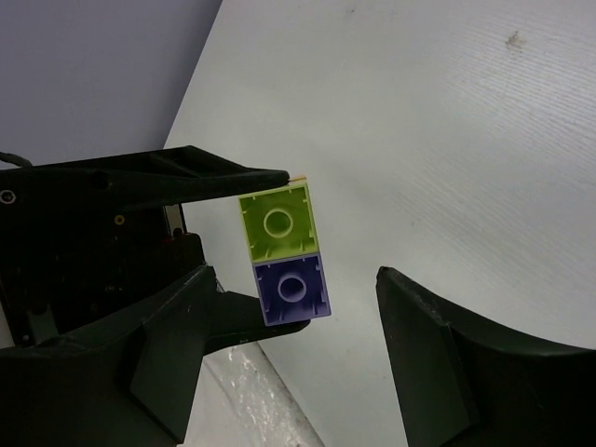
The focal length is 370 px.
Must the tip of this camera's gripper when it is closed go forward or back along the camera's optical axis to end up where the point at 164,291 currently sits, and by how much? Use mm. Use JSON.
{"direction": "back", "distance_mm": 36}

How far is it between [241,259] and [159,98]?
38.8 cm

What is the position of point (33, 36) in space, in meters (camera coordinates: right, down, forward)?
(-0.390, -0.276, 0.541)

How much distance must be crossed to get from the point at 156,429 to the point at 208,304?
0.175ft

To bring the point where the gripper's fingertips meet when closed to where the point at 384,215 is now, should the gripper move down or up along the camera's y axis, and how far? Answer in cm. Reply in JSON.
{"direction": "up", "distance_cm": 2.7}

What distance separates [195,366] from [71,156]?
0.695 m

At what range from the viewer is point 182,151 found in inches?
8.18

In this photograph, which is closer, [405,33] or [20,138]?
[405,33]

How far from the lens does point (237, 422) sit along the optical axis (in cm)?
51.6

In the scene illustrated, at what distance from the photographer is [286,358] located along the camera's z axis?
0.461 metres

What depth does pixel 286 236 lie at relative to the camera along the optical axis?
16.5 cm

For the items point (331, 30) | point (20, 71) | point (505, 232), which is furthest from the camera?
point (20, 71)

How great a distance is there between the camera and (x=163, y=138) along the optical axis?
75.9 centimetres

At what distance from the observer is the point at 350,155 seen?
0.414 m

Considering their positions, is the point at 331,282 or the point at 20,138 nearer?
the point at 331,282

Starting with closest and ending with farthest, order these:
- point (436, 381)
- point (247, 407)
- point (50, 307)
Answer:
1. point (436, 381)
2. point (50, 307)
3. point (247, 407)

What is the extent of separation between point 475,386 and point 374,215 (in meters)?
0.329

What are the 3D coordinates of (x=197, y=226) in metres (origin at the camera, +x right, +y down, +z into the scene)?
(-0.162, 0.008, 0.614)

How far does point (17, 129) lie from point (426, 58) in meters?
0.638

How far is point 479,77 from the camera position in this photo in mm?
325

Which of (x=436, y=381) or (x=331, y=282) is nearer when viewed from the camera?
(x=436, y=381)

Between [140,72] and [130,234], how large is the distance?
1.871 ft

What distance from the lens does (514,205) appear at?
30.1cm

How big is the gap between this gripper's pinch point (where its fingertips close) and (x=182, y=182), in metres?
0.064

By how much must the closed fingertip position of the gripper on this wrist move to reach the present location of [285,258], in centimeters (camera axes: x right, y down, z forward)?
(-0.4, -0.4, 1.6)

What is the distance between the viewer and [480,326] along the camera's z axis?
8.3cm

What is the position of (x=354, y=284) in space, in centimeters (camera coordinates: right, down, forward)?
(6.5, 6.8, 40.1)
